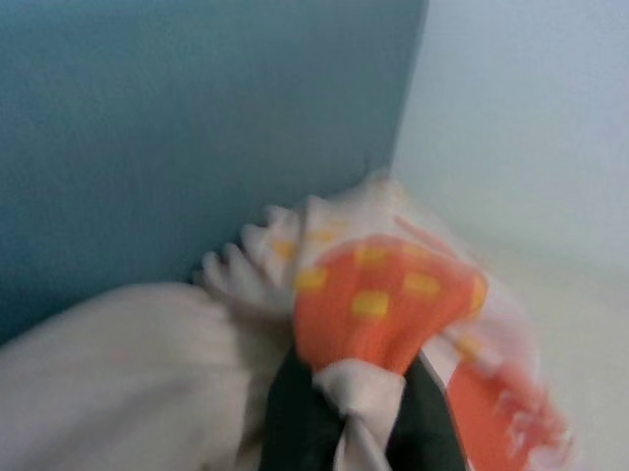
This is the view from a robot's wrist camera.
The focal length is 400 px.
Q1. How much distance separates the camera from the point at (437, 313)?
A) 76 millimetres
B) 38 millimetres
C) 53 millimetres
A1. A

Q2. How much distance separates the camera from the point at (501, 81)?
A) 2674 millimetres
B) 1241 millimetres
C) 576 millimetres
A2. C

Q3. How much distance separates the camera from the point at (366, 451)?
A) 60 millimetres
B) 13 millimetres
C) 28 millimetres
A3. A

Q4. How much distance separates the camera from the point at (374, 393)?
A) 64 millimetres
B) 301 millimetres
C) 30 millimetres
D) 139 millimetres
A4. A

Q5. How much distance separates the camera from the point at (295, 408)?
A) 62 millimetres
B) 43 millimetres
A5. A

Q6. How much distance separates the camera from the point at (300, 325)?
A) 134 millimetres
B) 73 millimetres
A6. B

